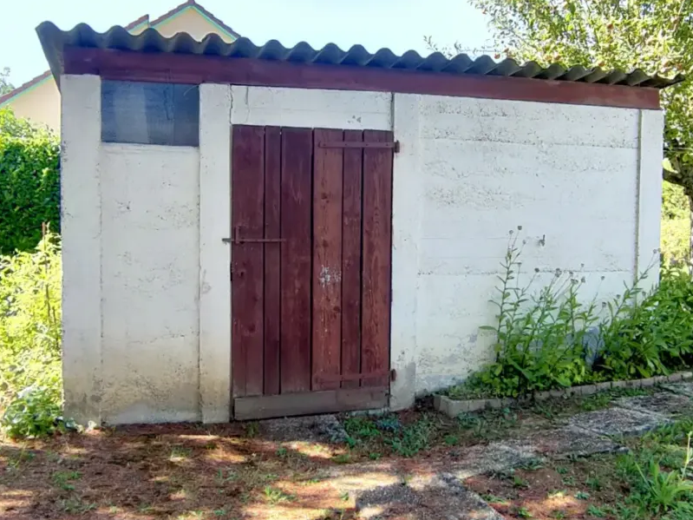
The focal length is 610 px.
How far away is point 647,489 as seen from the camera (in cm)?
322

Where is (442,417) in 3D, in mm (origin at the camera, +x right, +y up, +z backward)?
(766, -1246, -4796)

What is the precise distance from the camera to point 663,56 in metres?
7.16

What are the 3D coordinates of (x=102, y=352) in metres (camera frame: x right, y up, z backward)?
(-1.73, -0.66, -4.44)

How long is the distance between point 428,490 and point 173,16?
13877mm

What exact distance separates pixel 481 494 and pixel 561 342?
2234mm

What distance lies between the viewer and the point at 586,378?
5290 mm

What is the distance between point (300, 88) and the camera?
4.64m

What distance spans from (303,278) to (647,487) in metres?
2.69

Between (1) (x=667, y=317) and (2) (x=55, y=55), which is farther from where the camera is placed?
(1) (x=667, y=317)

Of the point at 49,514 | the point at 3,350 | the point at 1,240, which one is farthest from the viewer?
the point at 1,240

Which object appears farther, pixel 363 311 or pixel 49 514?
pixel 363 311

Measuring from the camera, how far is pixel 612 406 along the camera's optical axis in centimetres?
482

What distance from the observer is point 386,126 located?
484cm

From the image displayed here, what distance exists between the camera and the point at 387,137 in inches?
190

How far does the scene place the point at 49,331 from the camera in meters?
5.25

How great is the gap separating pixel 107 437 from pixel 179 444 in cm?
53

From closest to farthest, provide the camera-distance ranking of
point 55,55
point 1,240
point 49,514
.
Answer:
point 49,514, point 55,55, point 1,240

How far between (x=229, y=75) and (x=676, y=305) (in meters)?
4.74

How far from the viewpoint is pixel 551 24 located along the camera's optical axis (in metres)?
8.66

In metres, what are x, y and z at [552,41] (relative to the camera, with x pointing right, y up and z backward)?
(3.01, 3.19, -8.60)

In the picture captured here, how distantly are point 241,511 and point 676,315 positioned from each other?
4.66 meters

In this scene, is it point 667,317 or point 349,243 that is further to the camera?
point 667,317
